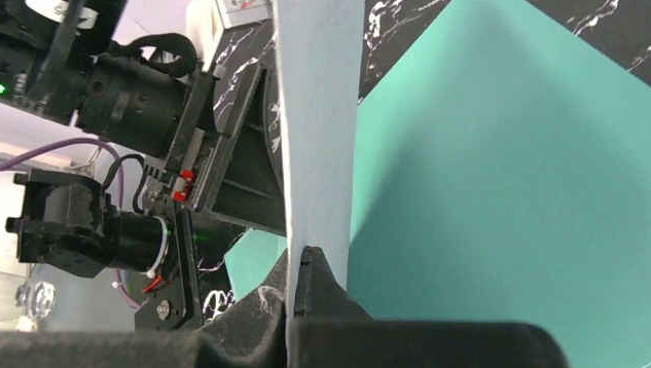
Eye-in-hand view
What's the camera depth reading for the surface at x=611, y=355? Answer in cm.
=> Approximately 18.8 centimeters.
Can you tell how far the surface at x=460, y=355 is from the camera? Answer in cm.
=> 3.1 centimeters from the camera.
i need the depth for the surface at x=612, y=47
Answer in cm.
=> 22.6 centimeters or so.
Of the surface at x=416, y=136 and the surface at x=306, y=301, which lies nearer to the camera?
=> the surface at x=306, y=301
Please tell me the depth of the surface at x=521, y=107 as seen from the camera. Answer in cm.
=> The surface at x=521, y=107 sits about 24.9 centimeters away.
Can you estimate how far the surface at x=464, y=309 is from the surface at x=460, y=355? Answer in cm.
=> 22.5 centimeters
